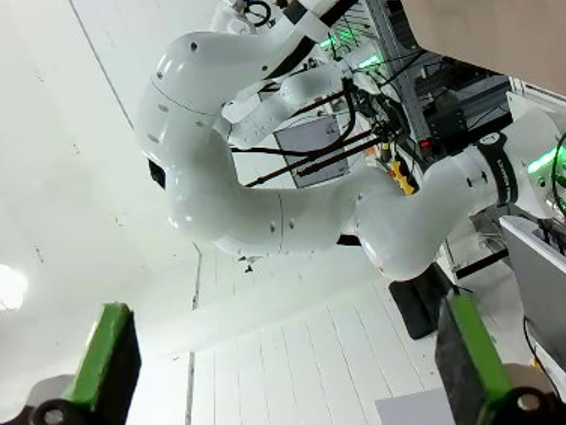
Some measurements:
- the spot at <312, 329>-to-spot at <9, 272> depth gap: 0.81 m
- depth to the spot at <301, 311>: 3.82 m
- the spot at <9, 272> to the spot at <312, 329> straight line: 2.75 m
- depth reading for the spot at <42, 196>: 4.56 m
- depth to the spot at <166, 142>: 0.69 m
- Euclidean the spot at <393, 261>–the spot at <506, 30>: 0.39 m
